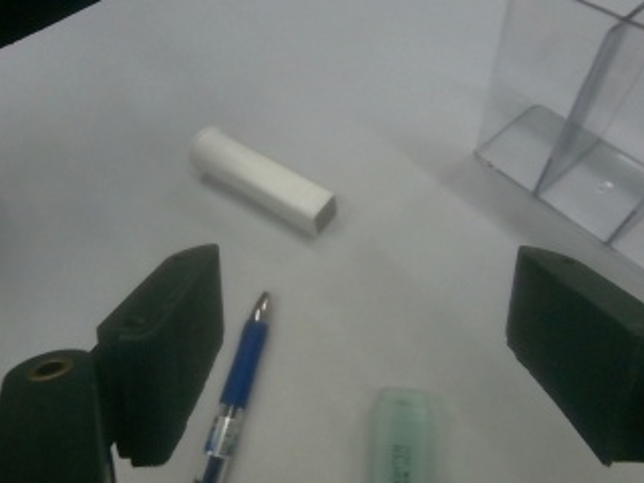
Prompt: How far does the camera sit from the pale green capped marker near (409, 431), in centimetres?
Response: Estimated at 16.5 cm.

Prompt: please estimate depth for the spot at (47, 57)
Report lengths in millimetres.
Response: Maybe 350 mm.

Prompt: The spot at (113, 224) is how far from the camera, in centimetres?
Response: 25.5 cm or so.

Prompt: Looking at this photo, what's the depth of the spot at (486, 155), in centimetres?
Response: It's roughly 24.0 cm from the lens.

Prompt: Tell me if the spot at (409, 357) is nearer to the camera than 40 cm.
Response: Yes

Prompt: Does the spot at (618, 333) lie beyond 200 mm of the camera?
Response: No

